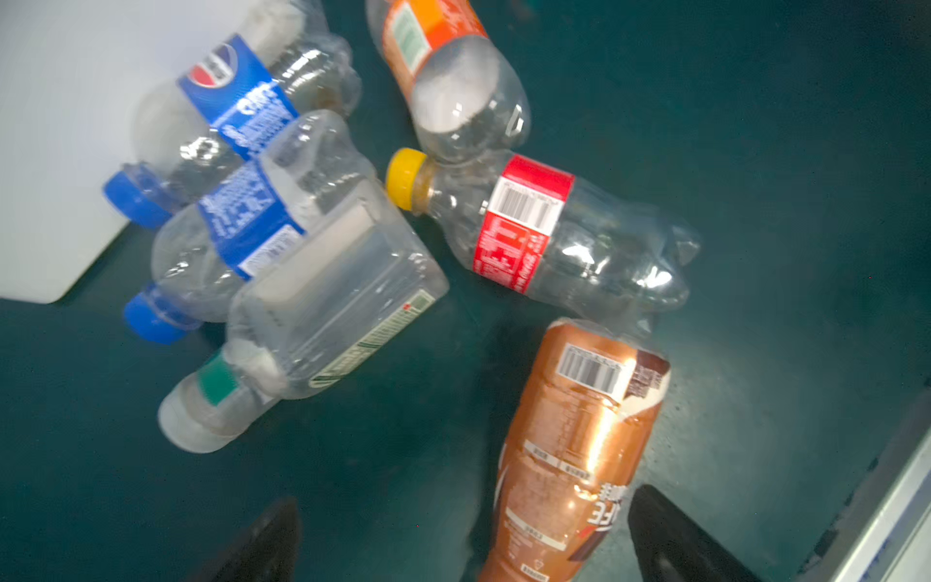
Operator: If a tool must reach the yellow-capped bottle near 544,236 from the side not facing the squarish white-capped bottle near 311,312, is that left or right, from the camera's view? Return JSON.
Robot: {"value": "right"}
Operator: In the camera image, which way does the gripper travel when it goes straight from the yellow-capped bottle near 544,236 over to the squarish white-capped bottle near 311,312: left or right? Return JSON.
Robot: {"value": "left"}
